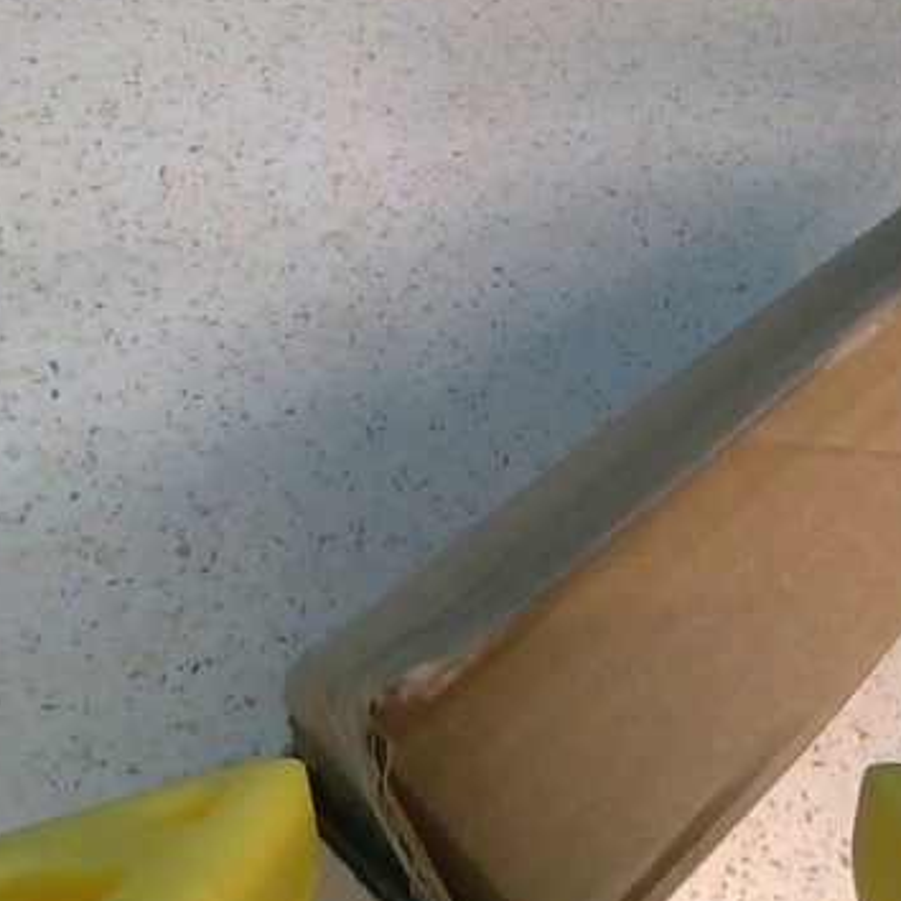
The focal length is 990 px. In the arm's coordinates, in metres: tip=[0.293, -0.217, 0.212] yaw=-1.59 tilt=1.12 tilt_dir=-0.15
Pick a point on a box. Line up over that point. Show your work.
Box: at (775, 579)
Where the gripper would land: (508, 889)
Offset right in the picture ≈ 0.038 m
Offset up in the picture ≈ 0.047 m
Picture right, in the arm's axes = (cos(yaw), sin(yaw)) = (cos(-1.59), sin(-1.59)) = (-0.019, -1.000)
Picture up, in the arm's axes = (-sin(yaw), cos(yaw)) = (1.000, -0.019)
Move = offset right × picture right + offset up × picture up = 0.038 × (-0.019, -1.000) + 0.047 × (1.000, -0.019) = (0.046, -0.039) m
Goal = tip + move = (0.293, -0.217) + (0.046, -0.039) = (0.339, -0.256) m
Length of the move = √(0.046² + (-0.039)²) = 0.060 m
Lined up already (within 0.02 m)? 0.060 ≥ 0.02, so no
